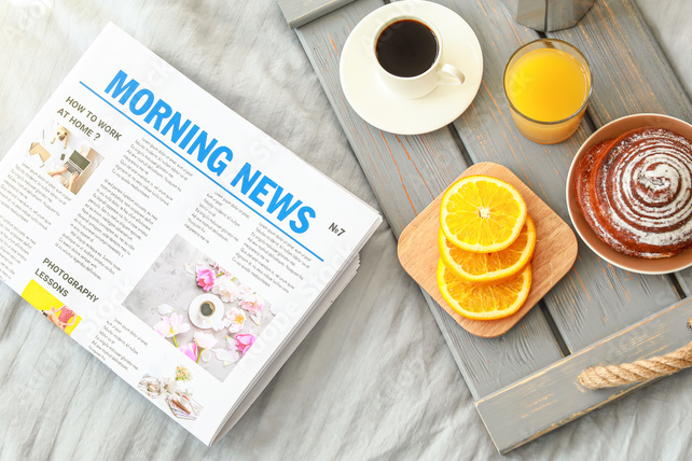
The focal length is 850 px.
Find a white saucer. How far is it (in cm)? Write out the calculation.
Position in the image: (400, 107)
Endpoints: (345, 94), (481, 50)
Size in pixels = √((481 − 345)² + (94 − 50)²) = 143 px
Physical size ≈ 14.6 cm
Depth = focal length × physical size / size in pixels = 850 × 14.6 / 143 = 86.8 cm
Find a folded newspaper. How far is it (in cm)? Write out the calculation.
Position in the image: (165, 235)
Endpoints: (29, 128), (301, 338)
Size in pixels = √((301 − 29)² + (338 − 128)²) = 344 px
Physical size ≈ 35.5 cm
Depth = focal length × physical size / size in pixels = 850 × 35.5 / 344 = 87.7 cm
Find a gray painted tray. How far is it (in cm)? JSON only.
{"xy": [431, 161], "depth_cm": 86.7}
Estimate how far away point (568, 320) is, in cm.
83.1
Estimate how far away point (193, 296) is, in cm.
86.3
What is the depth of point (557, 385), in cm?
81.2
